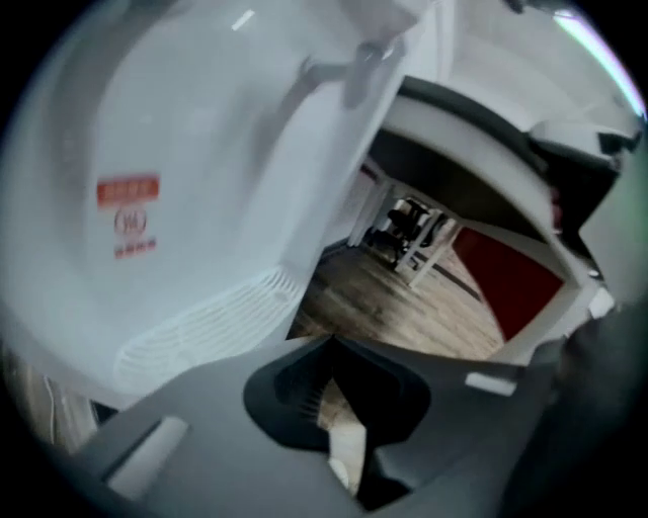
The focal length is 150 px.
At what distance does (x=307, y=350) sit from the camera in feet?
0.252

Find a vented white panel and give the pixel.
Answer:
(201, 325)

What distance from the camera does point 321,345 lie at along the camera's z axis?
0.086m
